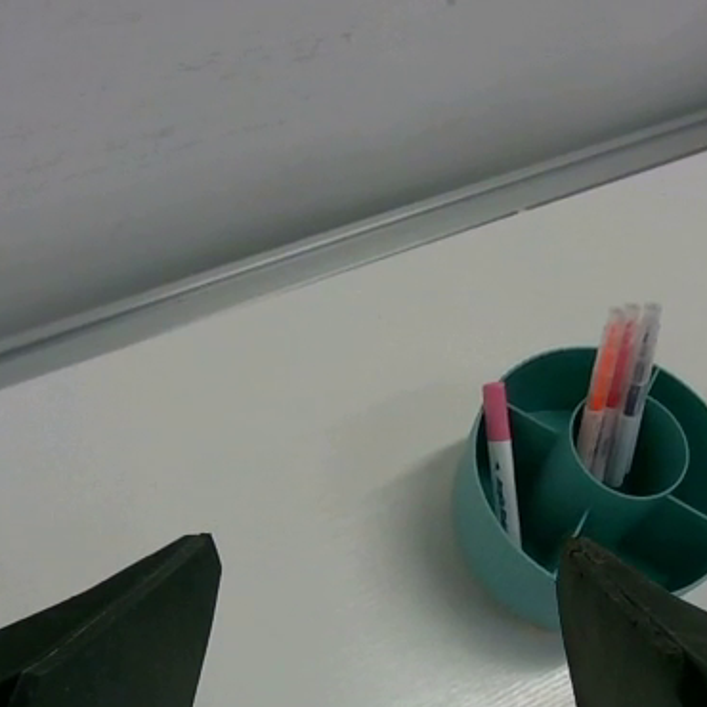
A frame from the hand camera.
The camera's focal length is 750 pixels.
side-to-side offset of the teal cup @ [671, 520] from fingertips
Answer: Right by 14.6 cm
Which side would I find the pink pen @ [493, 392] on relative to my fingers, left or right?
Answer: Right
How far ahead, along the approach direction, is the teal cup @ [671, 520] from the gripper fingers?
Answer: 14.9 cm
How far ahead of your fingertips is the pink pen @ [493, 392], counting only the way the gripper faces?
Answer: 19.3 cm
